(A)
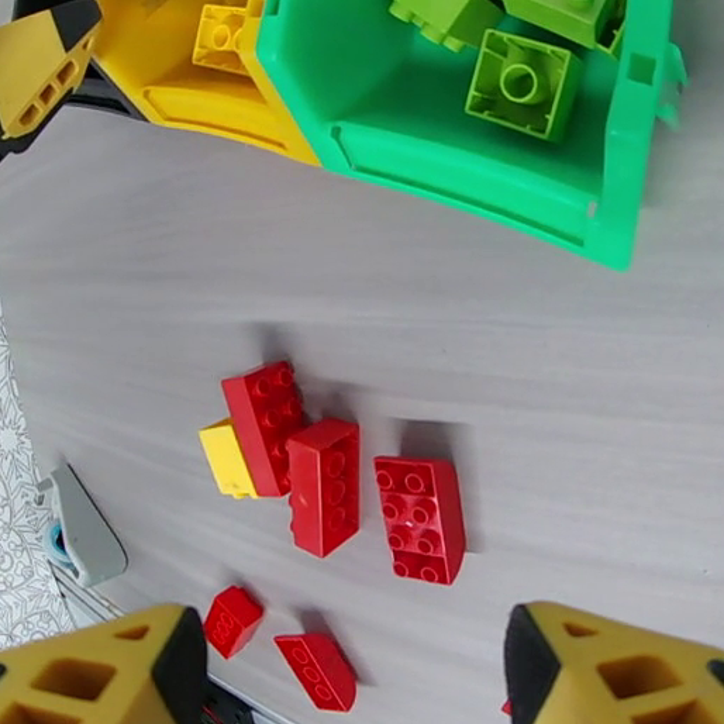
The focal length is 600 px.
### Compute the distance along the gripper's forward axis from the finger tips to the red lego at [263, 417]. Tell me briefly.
7.1in in the pointing direction.

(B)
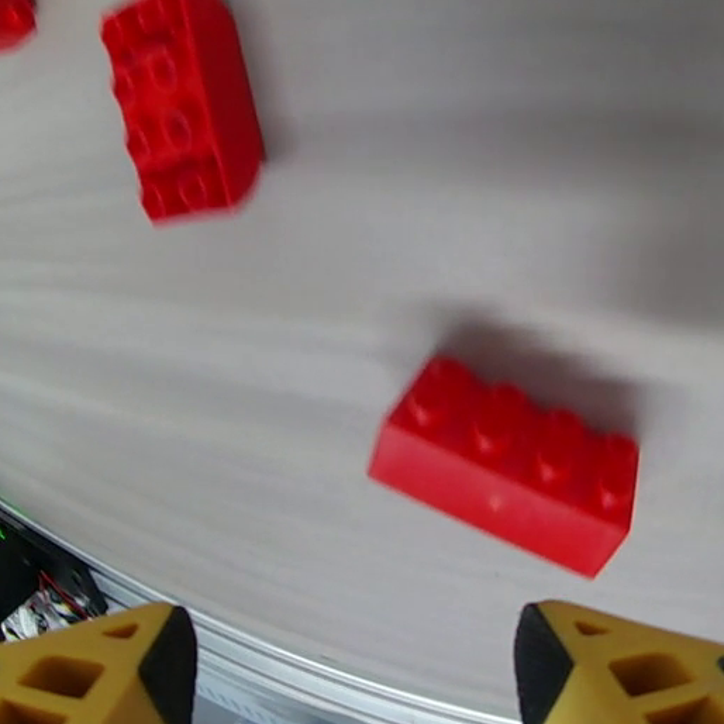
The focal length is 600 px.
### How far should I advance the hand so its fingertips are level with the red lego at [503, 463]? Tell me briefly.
1.7in or so.

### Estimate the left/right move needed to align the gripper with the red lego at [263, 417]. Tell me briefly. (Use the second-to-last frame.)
Best guess: 2.0in left.

